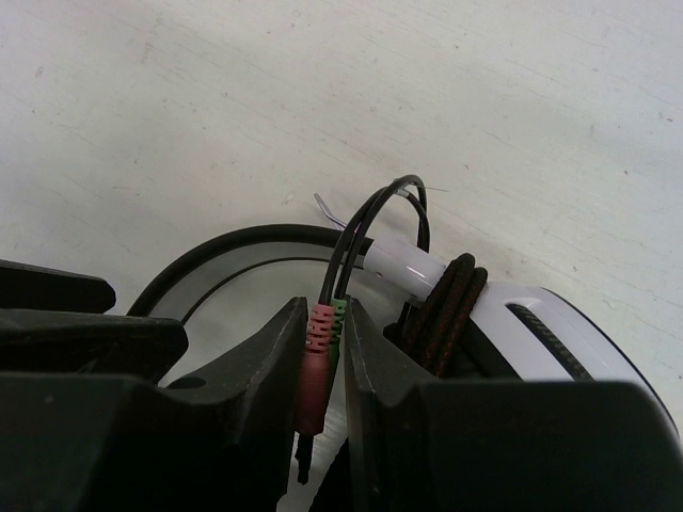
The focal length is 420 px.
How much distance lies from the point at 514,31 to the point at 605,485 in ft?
0.808

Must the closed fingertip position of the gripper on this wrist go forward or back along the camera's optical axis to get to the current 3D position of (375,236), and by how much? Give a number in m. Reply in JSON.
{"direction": "forward", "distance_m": 0.064}

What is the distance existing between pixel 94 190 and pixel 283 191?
4.18 inches

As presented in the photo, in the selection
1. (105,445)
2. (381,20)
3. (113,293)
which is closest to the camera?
(105,445)

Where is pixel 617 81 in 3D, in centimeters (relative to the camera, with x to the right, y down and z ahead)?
(14.1, -9.3, 21.1)

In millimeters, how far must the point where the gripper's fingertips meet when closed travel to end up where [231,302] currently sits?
83

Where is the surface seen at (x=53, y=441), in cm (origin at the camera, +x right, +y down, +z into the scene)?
(-2.1, 1.3, 3.0)

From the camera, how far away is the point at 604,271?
0.662 ft

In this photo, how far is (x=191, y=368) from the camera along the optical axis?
0.700 feet

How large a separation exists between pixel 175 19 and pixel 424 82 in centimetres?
14.6

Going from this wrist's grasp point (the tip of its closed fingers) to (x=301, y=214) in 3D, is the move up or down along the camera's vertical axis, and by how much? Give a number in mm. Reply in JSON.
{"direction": "up", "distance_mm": 41}

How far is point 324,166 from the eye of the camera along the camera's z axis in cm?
21.9

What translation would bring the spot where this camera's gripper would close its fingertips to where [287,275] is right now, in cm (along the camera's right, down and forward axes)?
(-2.1, -1.0, 6.5)

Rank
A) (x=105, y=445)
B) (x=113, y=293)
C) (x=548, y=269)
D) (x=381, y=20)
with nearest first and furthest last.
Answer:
(x=105, y=445), (x=113, y=293), (x=548, y=269), (x=381, y=20)

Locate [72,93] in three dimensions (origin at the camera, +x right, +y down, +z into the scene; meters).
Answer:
(-0.154, -0.097, 0.236)

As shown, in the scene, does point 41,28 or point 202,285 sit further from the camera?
point 41,28

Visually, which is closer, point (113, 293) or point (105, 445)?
point (105, 445)

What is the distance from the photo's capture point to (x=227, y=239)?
18.4 centimetres

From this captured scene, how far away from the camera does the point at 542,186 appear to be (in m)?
0.209

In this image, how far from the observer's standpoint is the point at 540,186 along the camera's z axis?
20.9 cm

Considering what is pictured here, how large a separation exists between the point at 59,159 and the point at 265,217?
0.124 m

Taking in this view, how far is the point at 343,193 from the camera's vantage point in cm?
21.7

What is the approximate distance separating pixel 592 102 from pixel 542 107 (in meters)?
0.025

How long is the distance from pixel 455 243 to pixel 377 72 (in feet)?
0.331

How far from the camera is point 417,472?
0.099ft

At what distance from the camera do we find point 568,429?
30 mm

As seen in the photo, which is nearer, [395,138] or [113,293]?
[113,293]
